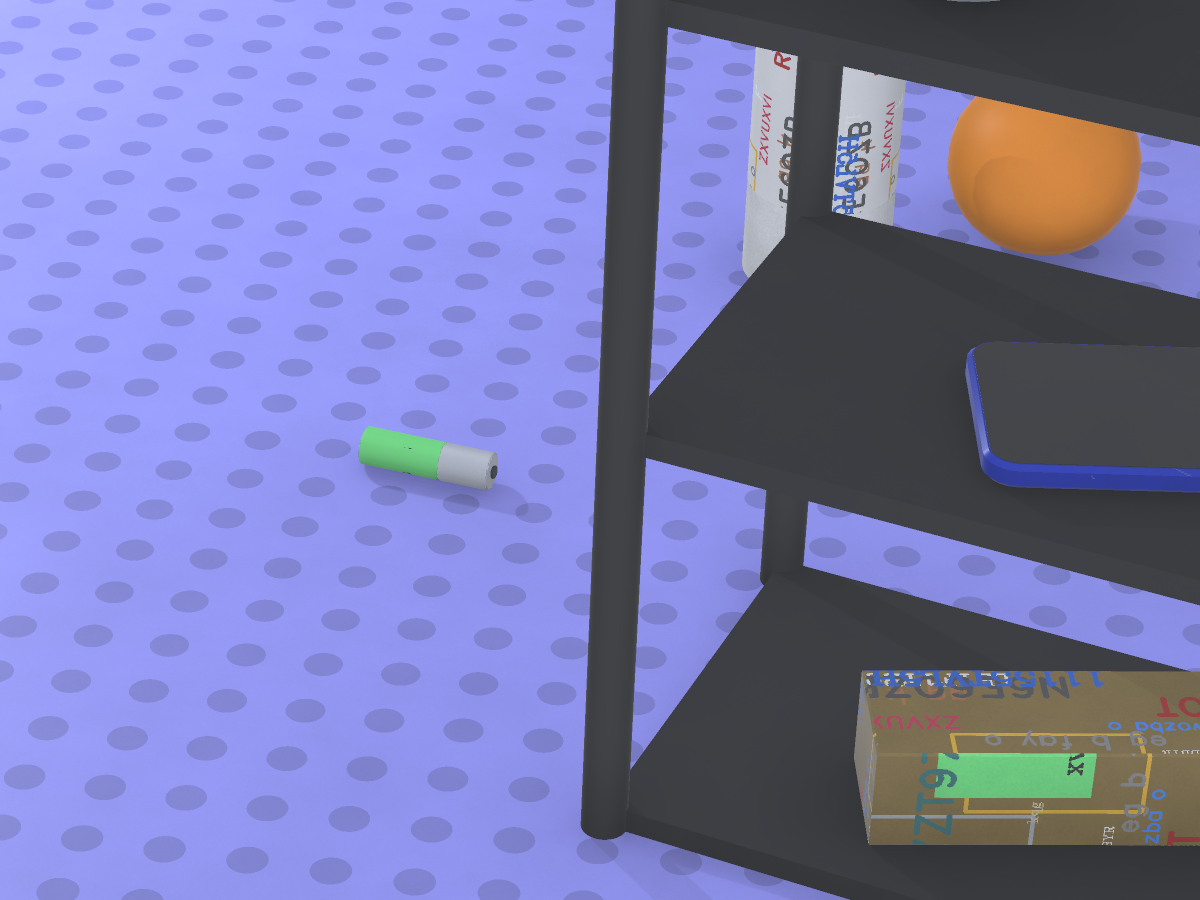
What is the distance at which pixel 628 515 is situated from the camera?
1088 mm

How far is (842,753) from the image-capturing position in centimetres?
118.3

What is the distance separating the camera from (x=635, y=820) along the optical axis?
45.40 inches

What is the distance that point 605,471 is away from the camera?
1.080 m

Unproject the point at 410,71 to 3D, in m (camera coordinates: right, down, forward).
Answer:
(-0.085, -0.169, 1.611)

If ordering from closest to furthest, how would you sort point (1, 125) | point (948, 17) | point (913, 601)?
point (948, 17), point (913, 601), point (1, 125)

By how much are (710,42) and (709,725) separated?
0.532m

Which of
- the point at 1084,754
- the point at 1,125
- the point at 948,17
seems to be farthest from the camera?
the point at 1,125

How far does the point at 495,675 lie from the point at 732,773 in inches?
3.94

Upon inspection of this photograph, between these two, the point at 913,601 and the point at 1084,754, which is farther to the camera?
the point at 913,601

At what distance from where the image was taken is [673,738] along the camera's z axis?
1.187 meters

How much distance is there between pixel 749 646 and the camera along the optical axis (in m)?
1.232

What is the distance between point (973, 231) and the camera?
1.504 meters

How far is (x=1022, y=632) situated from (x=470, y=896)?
0.765 feet

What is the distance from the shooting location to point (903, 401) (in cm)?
109.8

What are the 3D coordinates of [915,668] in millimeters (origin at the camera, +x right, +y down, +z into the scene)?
(107, 74, 1225)

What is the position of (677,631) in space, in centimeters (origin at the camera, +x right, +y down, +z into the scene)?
(2.7, 6.3, 125.2)

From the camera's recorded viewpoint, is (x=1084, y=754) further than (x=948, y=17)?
Yes

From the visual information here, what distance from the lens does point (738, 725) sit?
47.00 inches

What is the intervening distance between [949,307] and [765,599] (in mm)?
156

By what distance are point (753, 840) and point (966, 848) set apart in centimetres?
6.8

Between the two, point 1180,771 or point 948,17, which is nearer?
point 948,17

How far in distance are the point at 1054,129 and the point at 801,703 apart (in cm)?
33.9
